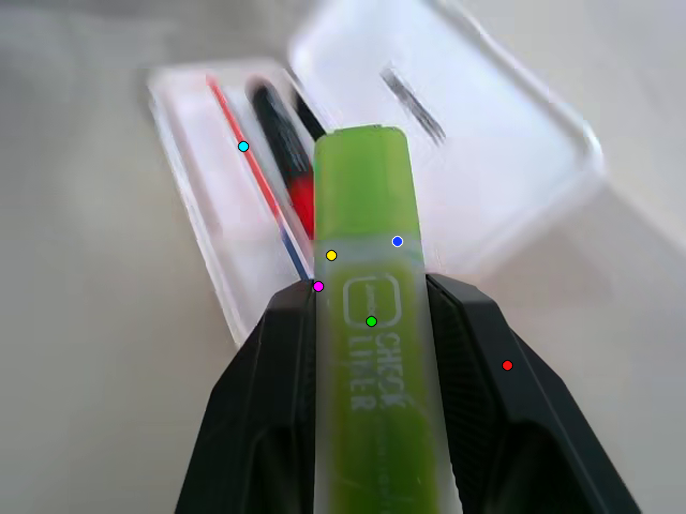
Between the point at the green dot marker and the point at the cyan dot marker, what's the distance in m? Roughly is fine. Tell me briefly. Best guess: 0.20 m.
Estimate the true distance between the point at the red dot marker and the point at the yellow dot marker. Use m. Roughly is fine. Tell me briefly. roughly 0.04 m
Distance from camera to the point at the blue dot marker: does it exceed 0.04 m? yes
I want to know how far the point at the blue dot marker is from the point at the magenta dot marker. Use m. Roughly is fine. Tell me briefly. About 0.02 m.
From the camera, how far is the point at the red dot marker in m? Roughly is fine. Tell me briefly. Estimated at 0.06 m.
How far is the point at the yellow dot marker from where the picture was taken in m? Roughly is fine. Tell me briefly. Looks like 0.09 m.
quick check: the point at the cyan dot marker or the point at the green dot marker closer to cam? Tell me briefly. Going with the point at the green dot marker.
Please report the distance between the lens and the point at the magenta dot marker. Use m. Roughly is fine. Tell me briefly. About 0.09 m from the camera.
